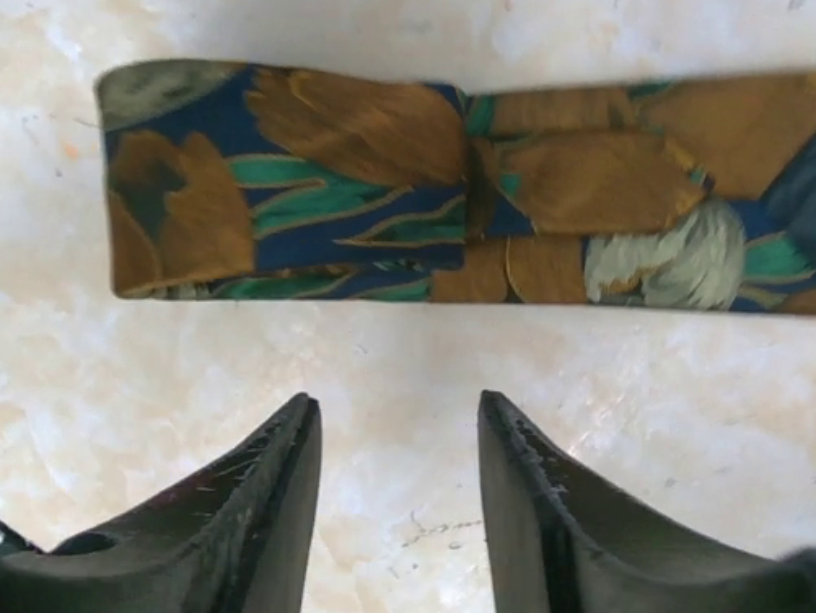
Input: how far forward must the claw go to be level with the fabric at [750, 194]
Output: 10 centimeters.
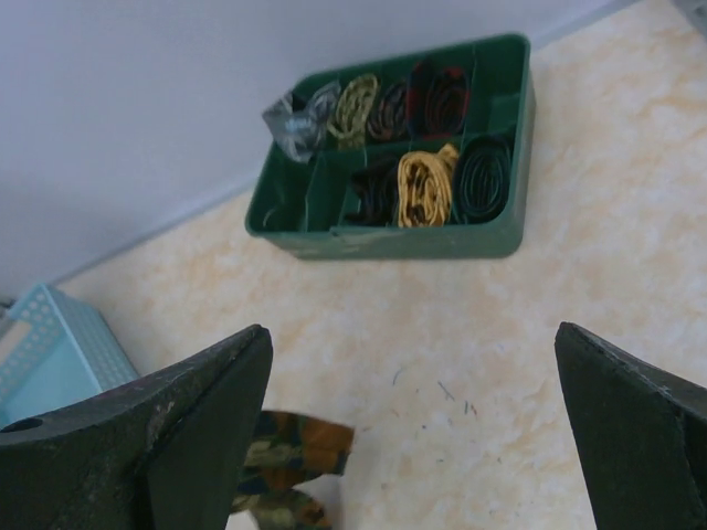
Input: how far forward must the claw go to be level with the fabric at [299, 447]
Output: 5 centimeters.
